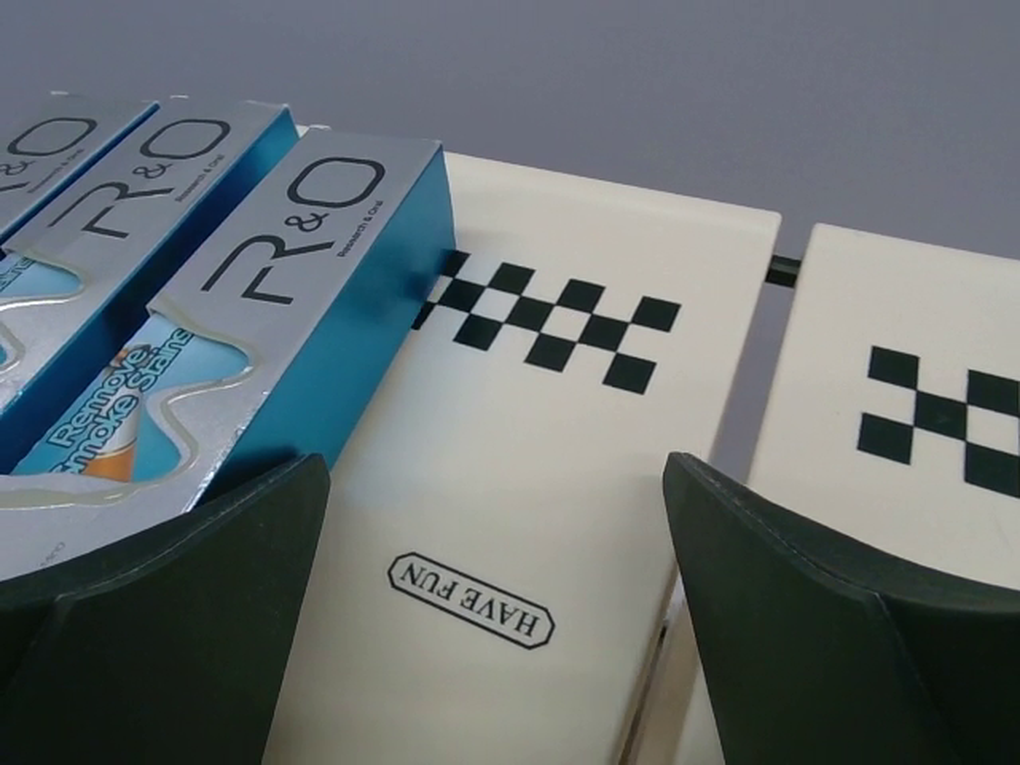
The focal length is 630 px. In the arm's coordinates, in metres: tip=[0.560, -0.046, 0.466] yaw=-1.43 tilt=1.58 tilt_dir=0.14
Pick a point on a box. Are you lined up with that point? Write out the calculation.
Box: at (83, 266)
Spot straight below the gripper: (491, 492)
Gap right in the picture: about -0.104 m
Gap up in the picture: about 0.045 m
Picture right, in the arm's axes = (cos(yaw), sin(yaw)) = (cos(-1.43), sin(-1.43)) = (0.140, -0.990)
Picture up, in the arm's axes = (-sin(yaw), cos(yaw)) = (0.990, 0.140)
Move = gap right * picture right + gap up * picture up = -0.104 * (0.140, -0.990) + 0.045 * (0.990, 0.140) = (0.030, 0.109) m
New position = tip + move = (0.560, -0.046) + (0.030, 0.109) = (0.590, 0.063) m
Distance to move = sqrt(0.030^2 + 0.109^2) = 0.113 m
Lined up (within 0.02 m)? 0.113 >= 0.02, so no
